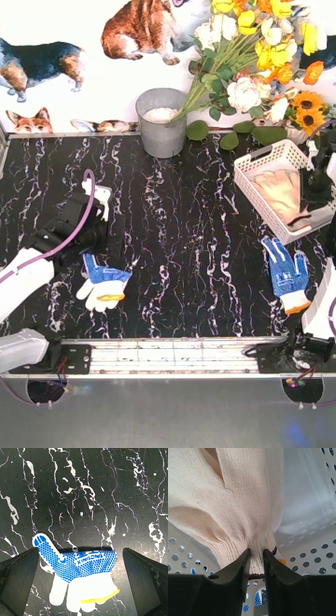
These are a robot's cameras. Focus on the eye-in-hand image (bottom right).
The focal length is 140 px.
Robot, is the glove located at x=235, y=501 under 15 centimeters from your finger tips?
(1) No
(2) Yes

2

